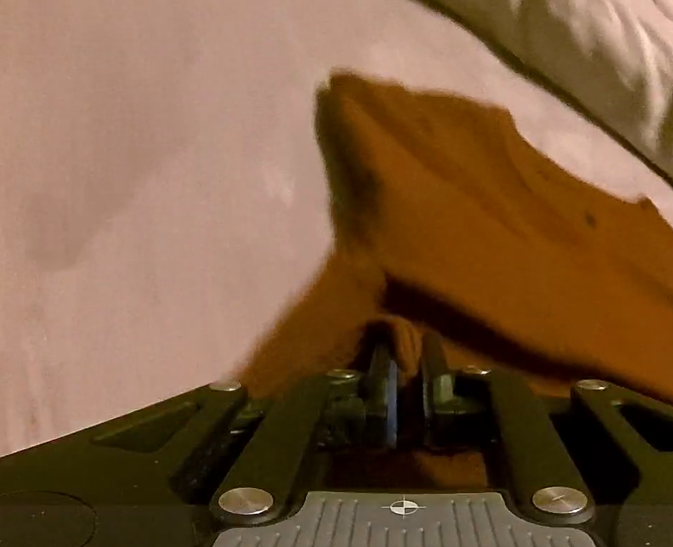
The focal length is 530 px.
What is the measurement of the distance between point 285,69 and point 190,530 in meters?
0.347

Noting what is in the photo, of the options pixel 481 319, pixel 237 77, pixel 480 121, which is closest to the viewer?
pixel 481 319

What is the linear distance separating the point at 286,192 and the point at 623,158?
42.8 cm

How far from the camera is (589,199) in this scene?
42.9 centimetres

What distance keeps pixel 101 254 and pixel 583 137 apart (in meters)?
0.483

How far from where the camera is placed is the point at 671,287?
38.1 cm

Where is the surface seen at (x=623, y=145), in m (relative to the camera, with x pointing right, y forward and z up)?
(0.335, 0.547, 0.147)

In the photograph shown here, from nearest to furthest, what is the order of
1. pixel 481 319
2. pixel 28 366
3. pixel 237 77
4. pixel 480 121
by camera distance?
pixel 28 366 < pixel 481 319 < pixel 237 77 < pixel 480 121

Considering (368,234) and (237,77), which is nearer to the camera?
(368,234)

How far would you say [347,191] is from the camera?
322 millimetres

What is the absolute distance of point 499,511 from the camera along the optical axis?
2.43 inches

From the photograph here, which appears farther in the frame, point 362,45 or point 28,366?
point 362,45

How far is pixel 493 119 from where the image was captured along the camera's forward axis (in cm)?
41.3

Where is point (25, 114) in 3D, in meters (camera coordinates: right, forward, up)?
(-0.170, 0.243, 0.079)

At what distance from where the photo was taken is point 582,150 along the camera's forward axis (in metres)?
0.494

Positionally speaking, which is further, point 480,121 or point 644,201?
point 644,201

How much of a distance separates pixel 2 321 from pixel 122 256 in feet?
0.218

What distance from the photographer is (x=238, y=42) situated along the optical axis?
0.351m

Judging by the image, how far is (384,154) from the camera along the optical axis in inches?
12.23

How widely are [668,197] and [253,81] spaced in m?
0.486

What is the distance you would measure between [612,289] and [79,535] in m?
0.392

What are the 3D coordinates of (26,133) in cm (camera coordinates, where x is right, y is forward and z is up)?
(-16.5, 23.8, 6.8)

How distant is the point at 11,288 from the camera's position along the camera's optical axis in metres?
0.200
